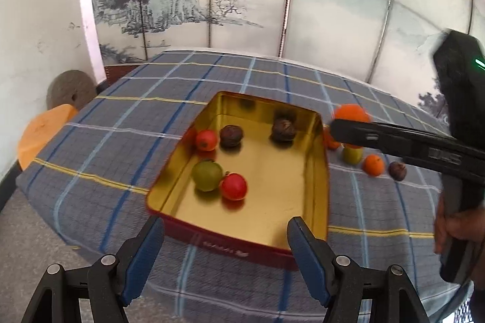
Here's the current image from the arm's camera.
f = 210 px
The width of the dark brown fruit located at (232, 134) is 34 millimetres.
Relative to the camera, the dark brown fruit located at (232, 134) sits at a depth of 290 millimetres.
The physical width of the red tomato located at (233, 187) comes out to 31 millimetres.
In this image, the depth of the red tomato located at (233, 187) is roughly 224 millimetres.
